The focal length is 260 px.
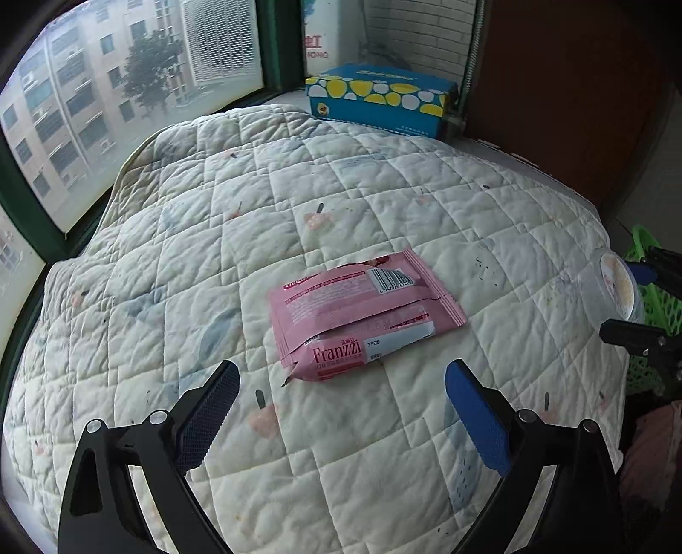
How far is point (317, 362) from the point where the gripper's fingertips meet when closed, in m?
0.02

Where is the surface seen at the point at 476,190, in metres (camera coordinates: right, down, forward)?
(0.166, -0.121, 0.273)

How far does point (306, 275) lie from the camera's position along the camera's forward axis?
0.690 feet

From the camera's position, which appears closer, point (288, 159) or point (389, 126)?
point (288, 159)

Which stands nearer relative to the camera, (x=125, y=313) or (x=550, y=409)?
(x=550, y=409)

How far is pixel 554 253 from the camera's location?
0.22m

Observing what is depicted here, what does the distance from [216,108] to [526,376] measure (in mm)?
677

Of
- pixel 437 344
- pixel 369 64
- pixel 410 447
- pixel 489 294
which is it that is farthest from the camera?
pixel 369 64

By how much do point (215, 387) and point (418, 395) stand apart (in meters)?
0.13

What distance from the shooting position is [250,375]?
6.63 inches

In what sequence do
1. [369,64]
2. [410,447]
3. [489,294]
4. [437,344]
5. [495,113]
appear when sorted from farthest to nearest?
[369,64], [495,113], [489,294], [437,344], [410,447]

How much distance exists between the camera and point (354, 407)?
15.8 cm

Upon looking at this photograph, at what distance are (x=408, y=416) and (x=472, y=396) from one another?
8.2 centimetres

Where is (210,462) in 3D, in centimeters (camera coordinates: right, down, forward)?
(-8.8, 11.7, 13.4)

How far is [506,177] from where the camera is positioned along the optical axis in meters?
0.29

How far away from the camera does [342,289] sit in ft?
0.58

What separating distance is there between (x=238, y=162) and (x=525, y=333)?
0.38m

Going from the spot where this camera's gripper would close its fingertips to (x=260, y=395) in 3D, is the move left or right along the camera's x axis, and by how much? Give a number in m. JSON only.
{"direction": "left", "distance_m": 0.054}

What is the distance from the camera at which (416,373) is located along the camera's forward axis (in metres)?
0.17

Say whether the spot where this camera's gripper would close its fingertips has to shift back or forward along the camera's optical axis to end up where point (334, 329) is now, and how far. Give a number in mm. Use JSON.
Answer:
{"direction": "forward", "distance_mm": 30}

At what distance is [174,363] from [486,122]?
0.53m

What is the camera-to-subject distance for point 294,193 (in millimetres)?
265

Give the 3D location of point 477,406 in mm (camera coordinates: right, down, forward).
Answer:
(49, 42, 78)

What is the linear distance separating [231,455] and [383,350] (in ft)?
0.41

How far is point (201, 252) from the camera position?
227 millimetres

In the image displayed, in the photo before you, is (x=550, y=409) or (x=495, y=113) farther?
(x=495, y=113)

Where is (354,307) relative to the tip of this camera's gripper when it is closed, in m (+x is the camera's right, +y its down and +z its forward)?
(0.010, -0.023, 0.039)
